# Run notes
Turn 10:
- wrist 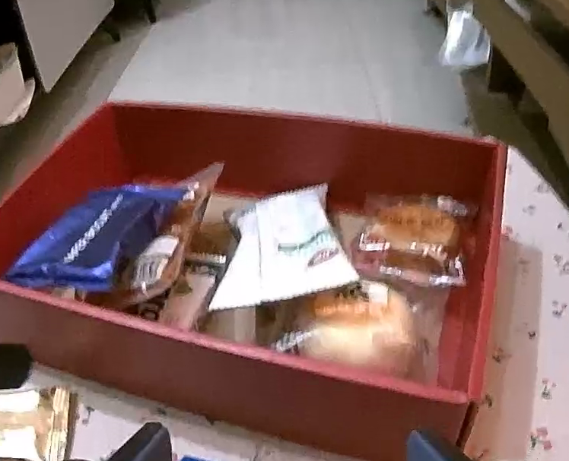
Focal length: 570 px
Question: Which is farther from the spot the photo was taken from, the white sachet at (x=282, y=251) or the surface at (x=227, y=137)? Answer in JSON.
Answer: {"estimate": "surface at (x=227, y=137)"}

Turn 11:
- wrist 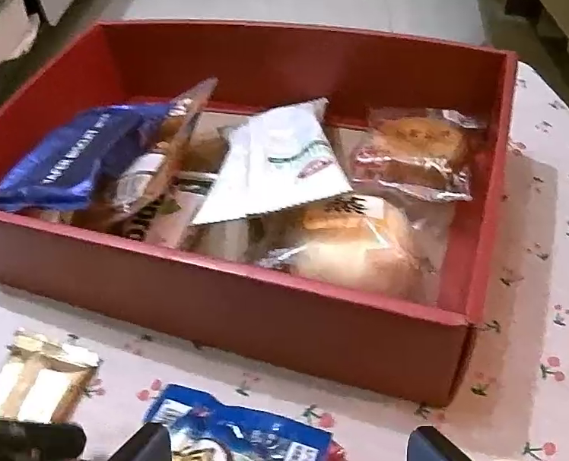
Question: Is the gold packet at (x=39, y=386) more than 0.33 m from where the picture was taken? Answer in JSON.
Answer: {"estimate": false}

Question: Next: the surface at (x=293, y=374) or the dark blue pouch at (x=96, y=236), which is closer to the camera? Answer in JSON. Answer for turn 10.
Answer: {"estimate": "surface at (x=293, y=374)"}

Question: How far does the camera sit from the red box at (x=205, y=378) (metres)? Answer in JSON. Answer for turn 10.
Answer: {"estimate_m": 0.245}

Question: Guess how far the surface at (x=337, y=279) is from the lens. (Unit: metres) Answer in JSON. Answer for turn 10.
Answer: {"estimate_m": 0.269}

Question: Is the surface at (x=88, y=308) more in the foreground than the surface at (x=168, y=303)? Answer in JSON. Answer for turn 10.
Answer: {"estimate": true}

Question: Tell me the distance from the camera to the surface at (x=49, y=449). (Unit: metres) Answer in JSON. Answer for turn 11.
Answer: {"estimate_m": 0.195}

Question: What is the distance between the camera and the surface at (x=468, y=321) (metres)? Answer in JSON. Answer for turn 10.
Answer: {"estimate_m": 0.271}

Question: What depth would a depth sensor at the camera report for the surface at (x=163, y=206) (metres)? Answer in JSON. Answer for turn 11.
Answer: {"estimate_m": 0.304}

